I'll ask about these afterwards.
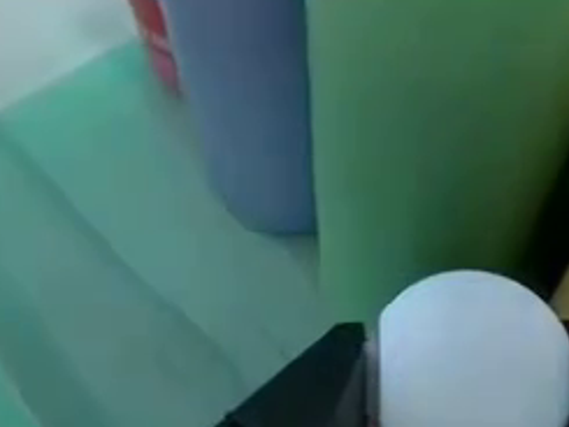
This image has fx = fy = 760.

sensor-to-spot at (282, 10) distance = 14 centimeters.
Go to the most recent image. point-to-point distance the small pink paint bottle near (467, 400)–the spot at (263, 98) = 9 centimeters.
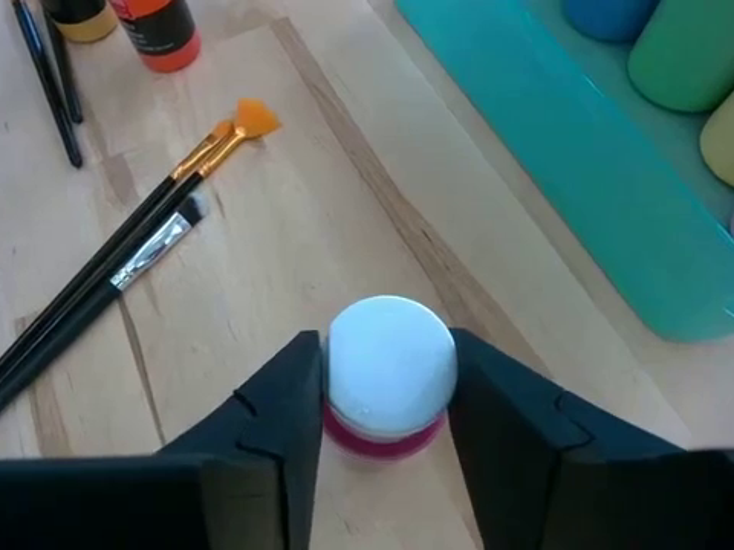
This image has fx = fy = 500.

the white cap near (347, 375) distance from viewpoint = 9 centimeters.
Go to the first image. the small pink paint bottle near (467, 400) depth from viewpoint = 9 centimeters.
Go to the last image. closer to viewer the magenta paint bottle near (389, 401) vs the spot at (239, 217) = The magenta paint bottle near (389, 401).
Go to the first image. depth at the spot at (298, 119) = 17 centimeters.
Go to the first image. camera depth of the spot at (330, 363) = 9 centimeters.
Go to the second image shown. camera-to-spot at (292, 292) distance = 20 centimeters.
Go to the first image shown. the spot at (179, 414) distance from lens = 19 centimeters.
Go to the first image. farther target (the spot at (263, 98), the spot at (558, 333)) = The spot at (263, 98).
